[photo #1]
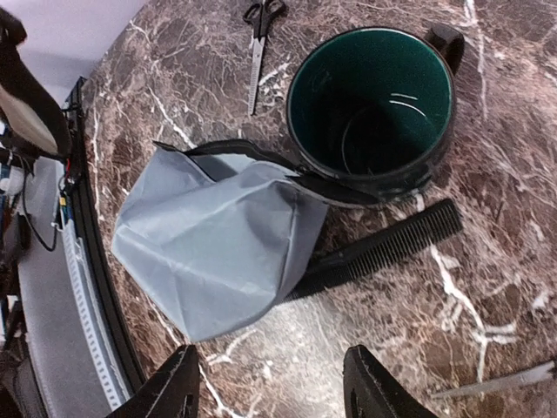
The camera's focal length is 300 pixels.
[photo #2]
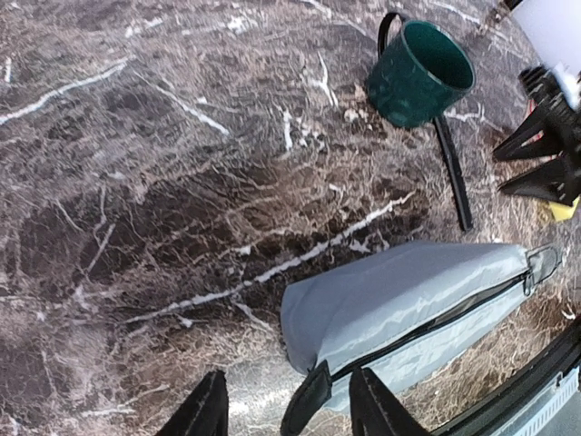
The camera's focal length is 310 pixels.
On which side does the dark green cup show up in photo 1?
right

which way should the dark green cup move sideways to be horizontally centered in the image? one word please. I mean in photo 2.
left

